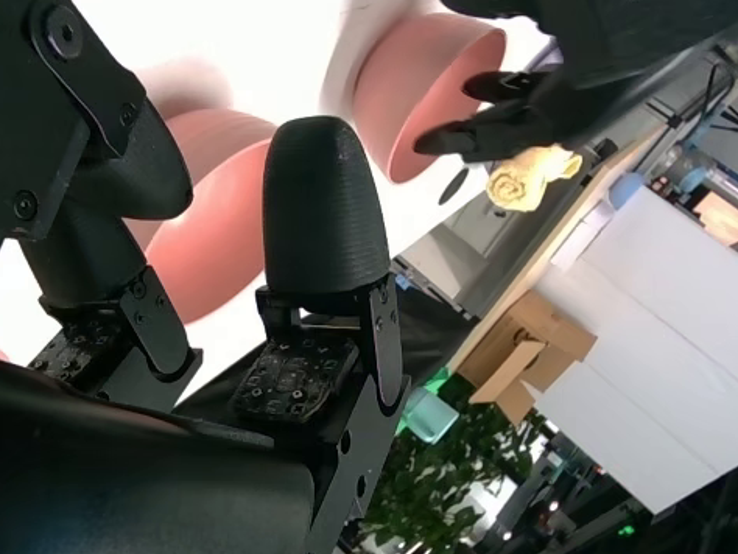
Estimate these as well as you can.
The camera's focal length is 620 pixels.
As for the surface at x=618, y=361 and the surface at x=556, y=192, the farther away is the surface at x=618, y=361.
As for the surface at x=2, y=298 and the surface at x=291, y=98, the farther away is the surface at x=291, y=98.
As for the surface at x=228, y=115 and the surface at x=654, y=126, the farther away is the surface at x=654, y=126.
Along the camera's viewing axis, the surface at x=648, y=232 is 1.98 m out.
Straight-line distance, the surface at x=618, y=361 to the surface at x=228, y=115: 2.08 m.
